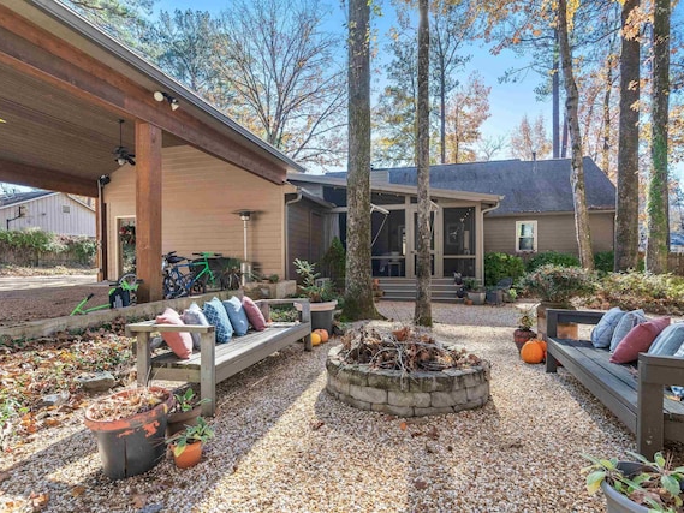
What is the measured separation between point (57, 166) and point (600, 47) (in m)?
18.2

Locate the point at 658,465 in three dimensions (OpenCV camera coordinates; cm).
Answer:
(118, 78, 139)

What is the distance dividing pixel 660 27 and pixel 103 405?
11955mm

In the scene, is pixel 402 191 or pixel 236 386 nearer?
pixel 236 386

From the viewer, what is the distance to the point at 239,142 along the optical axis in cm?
726

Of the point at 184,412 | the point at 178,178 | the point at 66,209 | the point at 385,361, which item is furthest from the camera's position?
the point at 66,209

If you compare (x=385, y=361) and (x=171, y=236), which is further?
(x=171, y=236)

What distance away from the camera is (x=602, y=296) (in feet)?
26.5

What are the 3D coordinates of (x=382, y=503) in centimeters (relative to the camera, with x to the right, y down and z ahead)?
(20, 121, 181)

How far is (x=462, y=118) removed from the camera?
19.6 metres

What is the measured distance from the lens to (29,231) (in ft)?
55.1

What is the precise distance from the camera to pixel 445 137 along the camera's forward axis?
1970cm

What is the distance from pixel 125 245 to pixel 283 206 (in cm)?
490

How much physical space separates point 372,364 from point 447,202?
327 inches

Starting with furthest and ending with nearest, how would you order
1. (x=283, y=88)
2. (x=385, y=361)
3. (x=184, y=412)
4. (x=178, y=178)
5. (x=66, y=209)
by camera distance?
(x=66, y=209) → (x=283, y=88) → (x=178, y=178) → (x=385, y=361) → (x=184, y=412)

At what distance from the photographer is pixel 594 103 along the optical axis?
18361 mm

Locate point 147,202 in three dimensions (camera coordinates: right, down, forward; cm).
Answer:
(-277, -77, 523)

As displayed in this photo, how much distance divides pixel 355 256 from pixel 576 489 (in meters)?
4.97

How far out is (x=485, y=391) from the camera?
117 inches

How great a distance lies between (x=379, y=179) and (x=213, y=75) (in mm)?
8755

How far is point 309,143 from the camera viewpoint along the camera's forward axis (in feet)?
57.1

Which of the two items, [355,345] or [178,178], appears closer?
[355,345]

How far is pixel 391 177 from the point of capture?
16.0 metres
